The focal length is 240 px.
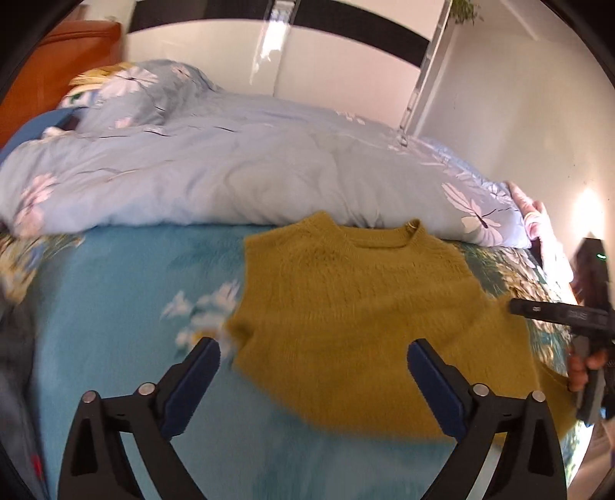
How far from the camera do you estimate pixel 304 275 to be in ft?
0.859

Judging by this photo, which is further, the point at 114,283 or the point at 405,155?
the point at 405,155

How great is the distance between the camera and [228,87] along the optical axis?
1.050 meters

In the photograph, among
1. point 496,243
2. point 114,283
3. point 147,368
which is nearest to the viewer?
point 147,368

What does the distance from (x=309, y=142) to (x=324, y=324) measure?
0.390m

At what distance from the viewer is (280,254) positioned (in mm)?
277

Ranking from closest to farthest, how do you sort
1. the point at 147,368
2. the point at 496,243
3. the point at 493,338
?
1. the point at 147,368
2. the point at 493,338
3. the point at 496,243

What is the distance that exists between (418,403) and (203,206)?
334 mm

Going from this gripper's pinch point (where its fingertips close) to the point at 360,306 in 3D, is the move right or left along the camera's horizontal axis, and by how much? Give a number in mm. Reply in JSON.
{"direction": "right", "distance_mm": 54}

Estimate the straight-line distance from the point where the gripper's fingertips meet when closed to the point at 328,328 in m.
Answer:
0.095

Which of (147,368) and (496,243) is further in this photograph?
(496,243)

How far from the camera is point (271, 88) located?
113.3 cm

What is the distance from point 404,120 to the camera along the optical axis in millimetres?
1457

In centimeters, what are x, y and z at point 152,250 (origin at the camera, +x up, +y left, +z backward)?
(2.5, 20.1, -25.0)

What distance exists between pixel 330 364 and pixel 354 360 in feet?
0.078

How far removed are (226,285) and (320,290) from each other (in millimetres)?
104

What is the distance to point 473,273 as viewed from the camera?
37.0 centimetres

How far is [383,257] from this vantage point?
0.314 m

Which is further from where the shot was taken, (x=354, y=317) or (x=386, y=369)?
(x=354, y=317)

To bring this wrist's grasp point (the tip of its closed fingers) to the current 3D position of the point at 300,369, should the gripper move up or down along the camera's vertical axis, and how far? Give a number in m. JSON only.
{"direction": "down", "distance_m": 0.051}

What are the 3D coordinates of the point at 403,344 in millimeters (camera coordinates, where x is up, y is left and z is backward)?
(-77, -96, -224)

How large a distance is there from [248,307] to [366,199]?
0.247 meters

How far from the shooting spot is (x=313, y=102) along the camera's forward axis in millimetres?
1265

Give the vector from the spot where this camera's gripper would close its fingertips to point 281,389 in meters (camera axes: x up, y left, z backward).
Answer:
(-0.067, 0.025, -0.051)

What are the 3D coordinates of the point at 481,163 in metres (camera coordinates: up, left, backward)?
(1.157, -1.847, -1.869)

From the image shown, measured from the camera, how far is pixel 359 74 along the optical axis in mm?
1139

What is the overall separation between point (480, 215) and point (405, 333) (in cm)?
41.2
